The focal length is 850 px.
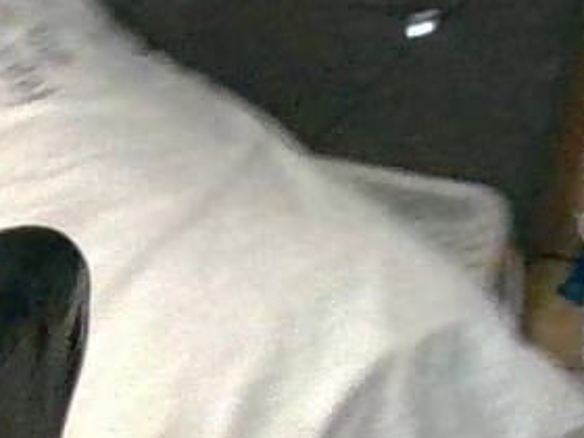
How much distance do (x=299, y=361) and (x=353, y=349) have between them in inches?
1.22

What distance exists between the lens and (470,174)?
802mm

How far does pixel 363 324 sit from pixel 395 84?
1.178ft

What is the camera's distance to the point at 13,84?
0.610m

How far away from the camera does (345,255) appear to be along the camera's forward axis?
49.4cm

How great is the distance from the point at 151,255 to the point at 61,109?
0.160m

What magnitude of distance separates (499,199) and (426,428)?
368 mm

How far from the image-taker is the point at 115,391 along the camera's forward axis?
431 mm

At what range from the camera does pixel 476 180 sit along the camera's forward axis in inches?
31.68

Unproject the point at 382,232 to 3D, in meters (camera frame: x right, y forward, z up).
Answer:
(0.055, 0.517, -0.009)

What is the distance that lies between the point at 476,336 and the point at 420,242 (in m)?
0.071

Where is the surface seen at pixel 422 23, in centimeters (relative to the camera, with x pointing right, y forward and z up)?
(11.2, 73.2, 16.7)

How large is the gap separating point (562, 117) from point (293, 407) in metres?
0.446

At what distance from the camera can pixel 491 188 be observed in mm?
803

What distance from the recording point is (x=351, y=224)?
0.515m

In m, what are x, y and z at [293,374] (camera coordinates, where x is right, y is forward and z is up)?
(0.001, 0.447, -0.082)

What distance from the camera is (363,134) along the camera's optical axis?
0.814 metres

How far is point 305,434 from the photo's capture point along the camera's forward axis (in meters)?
0.441
